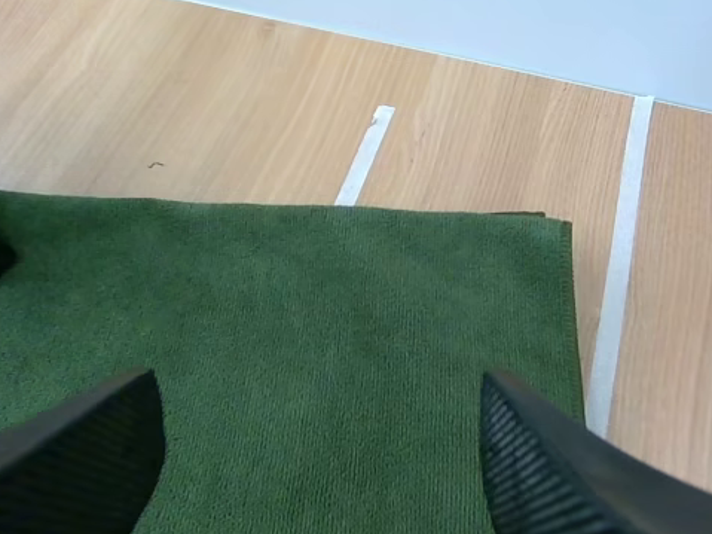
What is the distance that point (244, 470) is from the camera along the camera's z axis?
27.8 cm

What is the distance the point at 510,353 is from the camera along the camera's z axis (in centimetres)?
29.0

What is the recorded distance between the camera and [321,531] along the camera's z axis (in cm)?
26.0

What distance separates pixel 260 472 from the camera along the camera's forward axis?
276mm

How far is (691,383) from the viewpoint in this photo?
0.288 m

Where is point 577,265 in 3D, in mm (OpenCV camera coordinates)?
(127, -1, 322)

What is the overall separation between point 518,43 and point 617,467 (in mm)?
351

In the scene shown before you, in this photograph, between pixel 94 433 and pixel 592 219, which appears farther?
pixel 592 219

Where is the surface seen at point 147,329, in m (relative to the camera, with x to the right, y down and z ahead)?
(-0.111, 0.033, 0.316)

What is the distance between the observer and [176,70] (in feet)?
1.357

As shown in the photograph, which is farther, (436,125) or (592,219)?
(436,125)

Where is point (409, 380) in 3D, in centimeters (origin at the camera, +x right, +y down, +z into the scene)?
(2.7, 5.6, 28.7)

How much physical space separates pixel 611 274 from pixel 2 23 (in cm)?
47.9

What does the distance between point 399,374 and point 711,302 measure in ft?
0.582

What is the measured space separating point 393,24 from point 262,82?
10.0cm

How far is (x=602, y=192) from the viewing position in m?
0.341

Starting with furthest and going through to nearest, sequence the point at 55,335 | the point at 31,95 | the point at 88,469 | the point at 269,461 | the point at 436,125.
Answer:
the point at 31,95, the point at 436,125, the point at 55,335, the point at 269,461, the point at 88,469

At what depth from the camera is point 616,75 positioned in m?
0.364

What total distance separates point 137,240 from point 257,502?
0.535 ft

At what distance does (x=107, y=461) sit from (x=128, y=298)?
0.794 ft

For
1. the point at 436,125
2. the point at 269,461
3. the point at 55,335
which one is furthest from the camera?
the point at 436,125

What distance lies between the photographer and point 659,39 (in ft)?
1.080

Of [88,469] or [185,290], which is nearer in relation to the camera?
[88,469]
